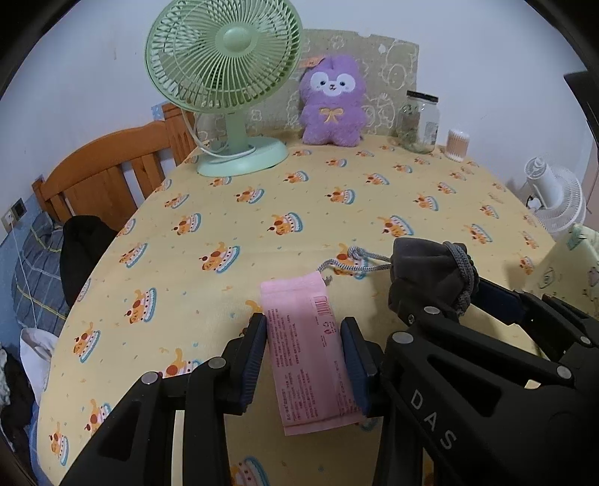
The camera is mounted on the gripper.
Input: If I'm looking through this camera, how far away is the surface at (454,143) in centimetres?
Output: 39.0
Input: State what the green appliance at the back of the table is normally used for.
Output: Blowing air to cool people
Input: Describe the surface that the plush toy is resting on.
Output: It is resting on a table covered with a yellow cloth that has a repeating cartoon pattern.
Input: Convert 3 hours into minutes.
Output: 180 minutes
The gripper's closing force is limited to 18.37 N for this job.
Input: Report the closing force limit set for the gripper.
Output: The closing force limit is 18.37 N.
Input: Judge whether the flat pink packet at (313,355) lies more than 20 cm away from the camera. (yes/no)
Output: no
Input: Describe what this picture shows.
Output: A black gripper is holding a pink packet over a table with a patterned yellow cover, with a green fan, a purple plush toy and a glass jar toward the back.
